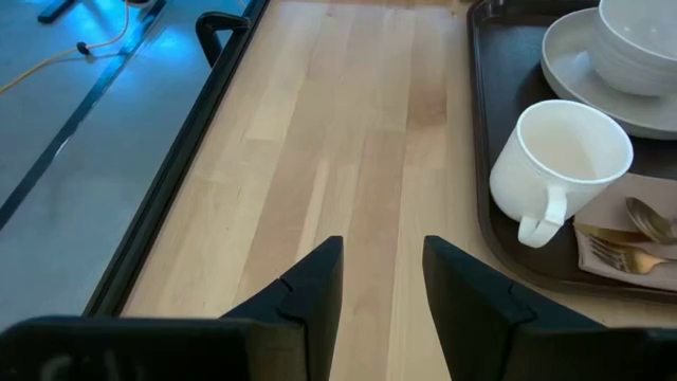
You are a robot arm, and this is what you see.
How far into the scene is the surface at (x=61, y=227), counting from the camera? 133 cm
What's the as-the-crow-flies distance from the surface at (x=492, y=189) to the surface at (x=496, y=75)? 19 cm
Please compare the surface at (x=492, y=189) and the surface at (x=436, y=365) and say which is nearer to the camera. The surface at (x=436, y=365)
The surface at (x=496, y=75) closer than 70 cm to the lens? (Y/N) Y
